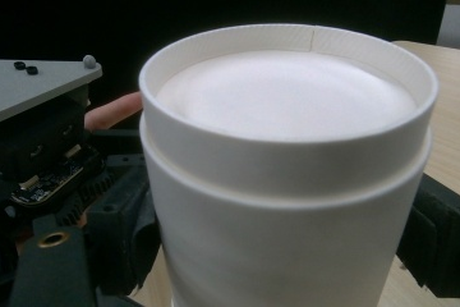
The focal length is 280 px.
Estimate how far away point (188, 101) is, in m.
0.067
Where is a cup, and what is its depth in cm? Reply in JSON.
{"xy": [240, 201], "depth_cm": 4.7}
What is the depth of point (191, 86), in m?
0.072
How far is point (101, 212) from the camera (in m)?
0.064
